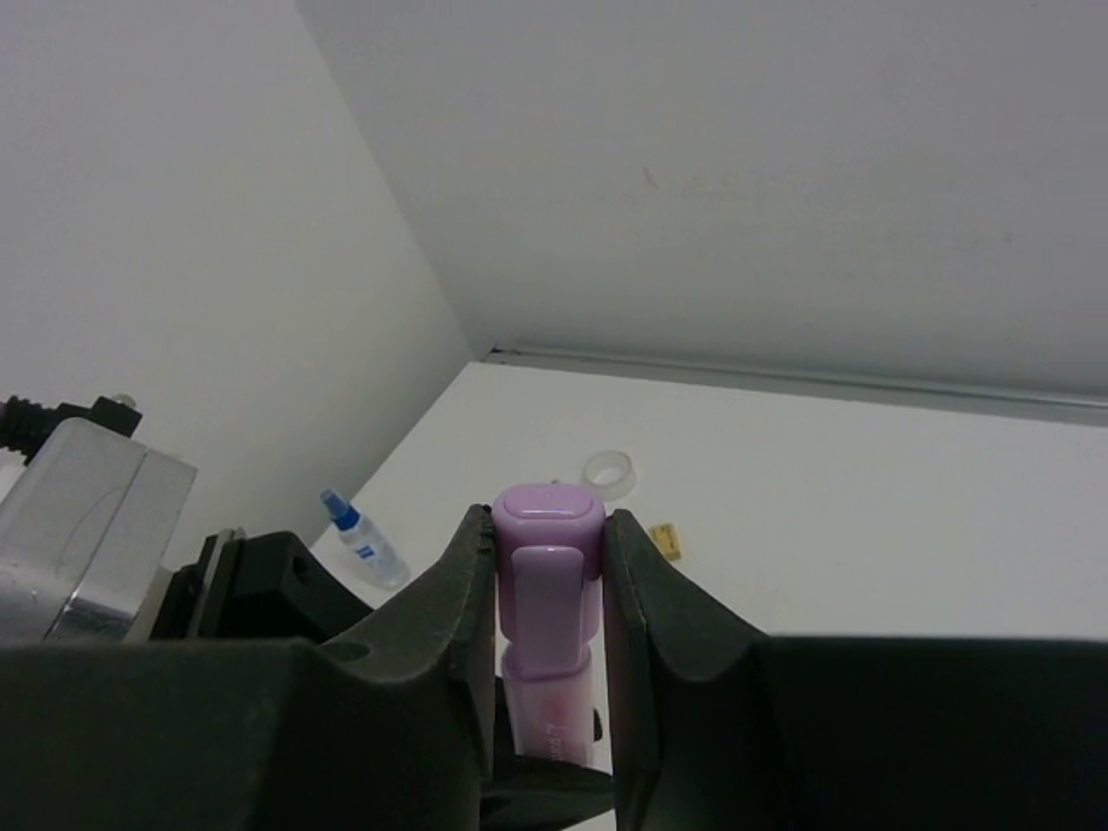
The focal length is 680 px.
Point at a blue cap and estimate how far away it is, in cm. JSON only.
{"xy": [343, 515], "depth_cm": 60.3}
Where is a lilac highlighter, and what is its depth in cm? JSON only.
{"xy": [547, 523], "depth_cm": 12.9}
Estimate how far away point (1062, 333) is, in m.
0.577
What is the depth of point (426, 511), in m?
0.731
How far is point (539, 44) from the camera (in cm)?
64.5
